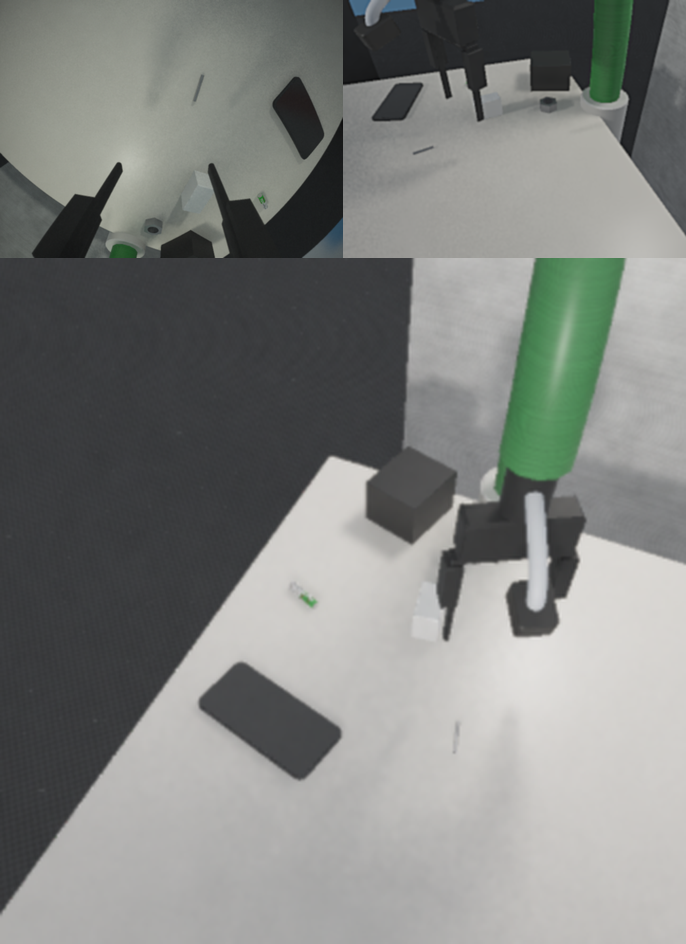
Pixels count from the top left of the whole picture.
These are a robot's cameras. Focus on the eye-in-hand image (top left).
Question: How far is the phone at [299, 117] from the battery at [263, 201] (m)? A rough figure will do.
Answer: around 0.16 meters

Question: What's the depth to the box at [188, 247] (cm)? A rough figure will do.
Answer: around 25 centimeters

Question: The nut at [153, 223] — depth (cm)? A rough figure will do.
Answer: around 26 centimeters

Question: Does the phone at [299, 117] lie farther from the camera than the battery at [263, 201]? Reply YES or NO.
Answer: NO

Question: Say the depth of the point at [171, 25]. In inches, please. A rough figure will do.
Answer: around 7 inches

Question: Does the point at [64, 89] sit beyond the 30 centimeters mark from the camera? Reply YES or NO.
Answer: NO

